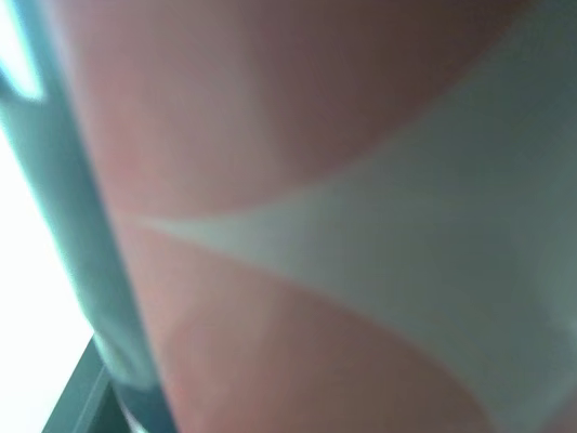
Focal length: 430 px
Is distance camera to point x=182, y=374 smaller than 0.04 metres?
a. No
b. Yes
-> a
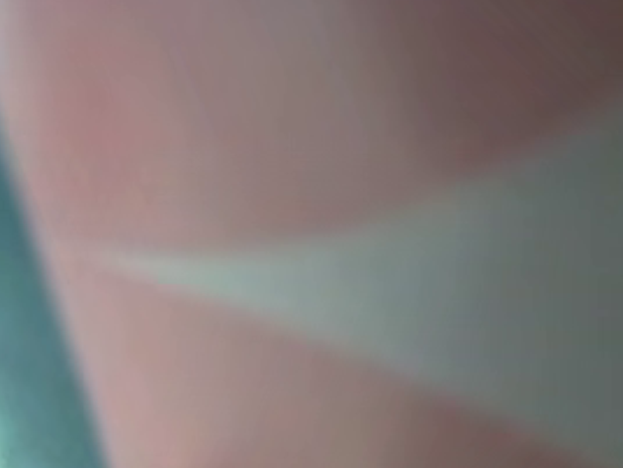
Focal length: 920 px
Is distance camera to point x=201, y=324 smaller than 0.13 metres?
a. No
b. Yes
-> b
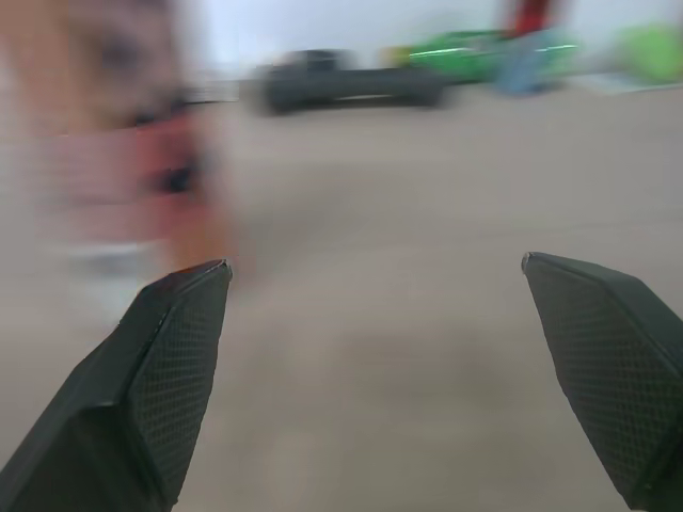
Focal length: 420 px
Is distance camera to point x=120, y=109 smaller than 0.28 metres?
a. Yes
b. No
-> a
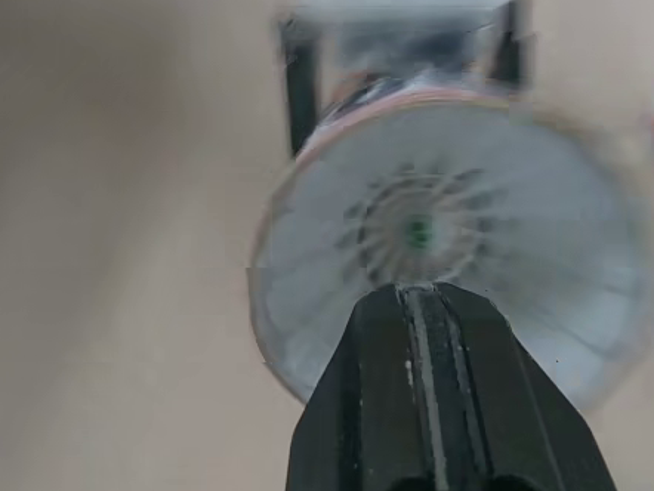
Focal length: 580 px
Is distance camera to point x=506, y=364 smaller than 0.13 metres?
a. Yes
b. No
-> a
